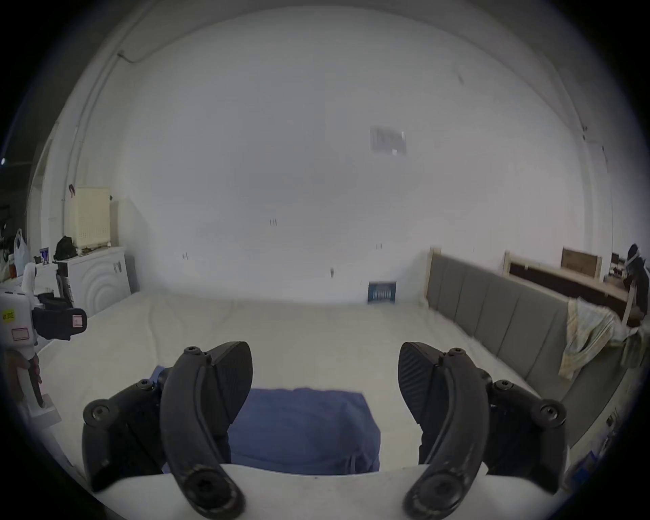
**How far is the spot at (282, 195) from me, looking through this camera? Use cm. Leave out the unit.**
102.9

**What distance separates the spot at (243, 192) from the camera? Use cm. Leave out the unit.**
101.7

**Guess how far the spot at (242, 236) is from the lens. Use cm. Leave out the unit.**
106.6

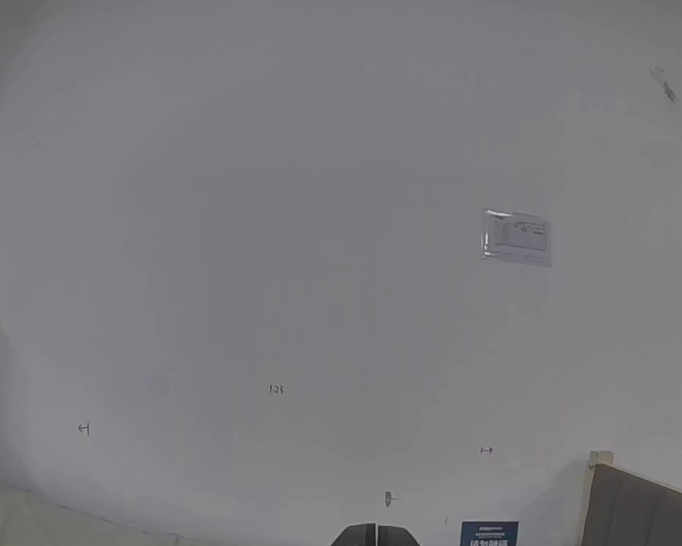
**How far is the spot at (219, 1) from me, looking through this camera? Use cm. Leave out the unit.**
151.4

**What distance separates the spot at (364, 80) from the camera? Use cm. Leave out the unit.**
137.4

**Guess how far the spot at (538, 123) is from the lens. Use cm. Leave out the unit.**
131.7

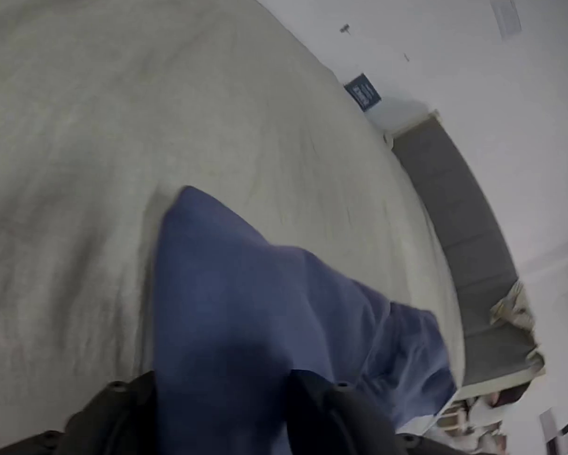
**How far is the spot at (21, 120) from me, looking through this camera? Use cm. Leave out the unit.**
7.2

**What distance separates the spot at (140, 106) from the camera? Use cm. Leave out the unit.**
13.2

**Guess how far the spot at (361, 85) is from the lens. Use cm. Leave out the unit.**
110.9

